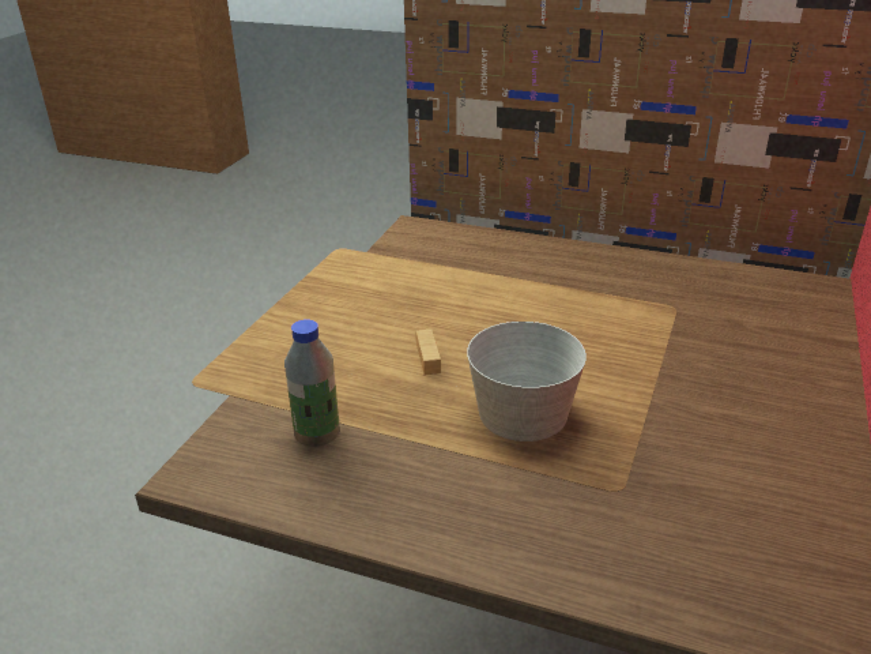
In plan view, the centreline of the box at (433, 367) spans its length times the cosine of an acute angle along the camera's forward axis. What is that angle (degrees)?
9°

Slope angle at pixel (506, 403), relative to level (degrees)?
80°

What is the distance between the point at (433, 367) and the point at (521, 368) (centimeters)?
12 cm

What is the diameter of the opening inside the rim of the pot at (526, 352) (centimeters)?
14 cm

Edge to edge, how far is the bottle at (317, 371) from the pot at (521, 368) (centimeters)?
16 cm

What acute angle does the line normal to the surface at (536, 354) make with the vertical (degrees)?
80°

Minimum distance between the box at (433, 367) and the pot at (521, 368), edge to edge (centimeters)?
7 cm

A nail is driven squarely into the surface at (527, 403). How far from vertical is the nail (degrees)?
80°

